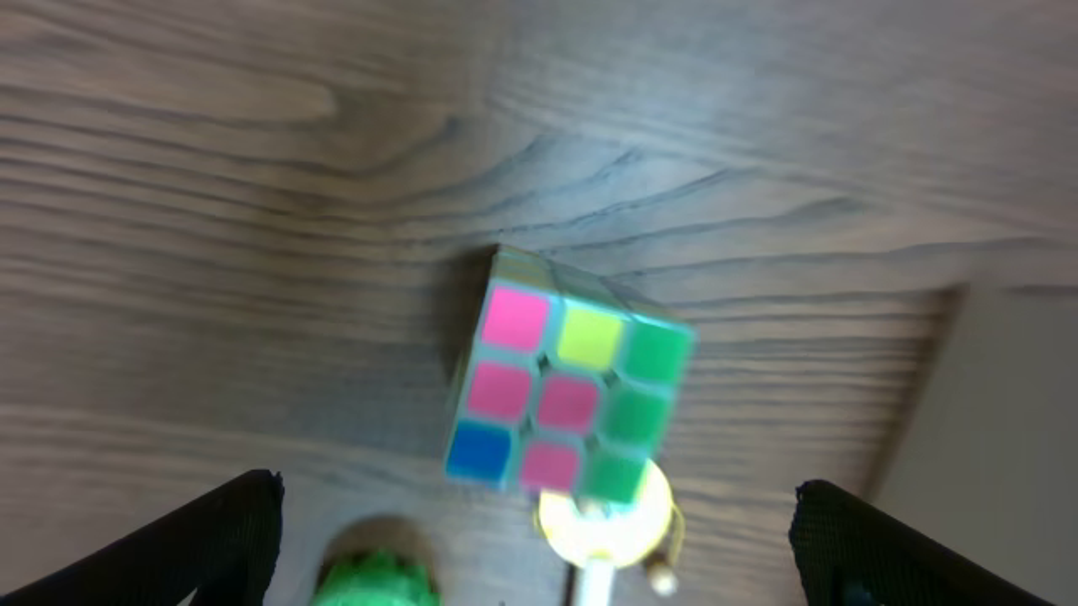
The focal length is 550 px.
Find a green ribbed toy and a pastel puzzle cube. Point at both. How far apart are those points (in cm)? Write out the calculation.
Green ribbed toy: at (373, 581), depth ≈ 19.6 cm
Pastel puzzle cube: at (575, 362), depth ≈ 14.1 cm
Offset across the image ≈ 11.0 cm
Depth offset = 19.6 - 14.1 = 5.5 cm
Distance = √(offset across the image² + depth offset²) = √(11.0² + 5.5²) = 12.3 cm
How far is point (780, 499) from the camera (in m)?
0.22
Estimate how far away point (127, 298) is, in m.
0.18
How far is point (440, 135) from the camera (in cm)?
17.9
